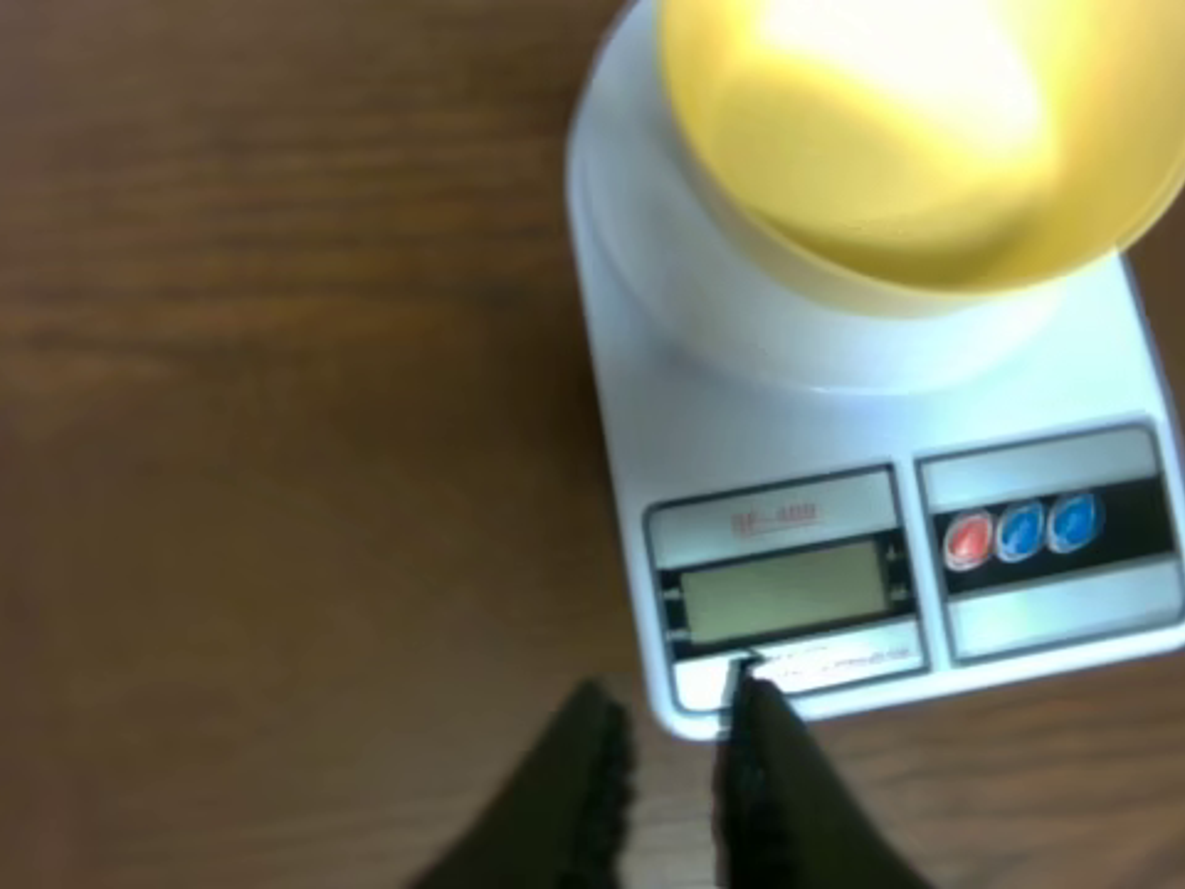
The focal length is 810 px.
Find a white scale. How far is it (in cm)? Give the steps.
Position in the image: (909, 509)
Edges: (598, 384), (1132, 288)
Size in pixels = sqrt((1132 - 598)^2 + (384 - 288)^2) = 543 px
Real size ≈ 15.2 cm
Depth = focal length * real size / size in pixels = 810 * 15.2 / 543 = 22.7 cm
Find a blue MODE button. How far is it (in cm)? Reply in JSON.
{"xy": [1075, 514], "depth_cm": 21.4}
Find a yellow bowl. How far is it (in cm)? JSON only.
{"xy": [944, 139], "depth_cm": 21.1}
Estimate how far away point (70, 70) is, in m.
0.256
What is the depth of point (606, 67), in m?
0.217
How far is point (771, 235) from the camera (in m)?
0.158
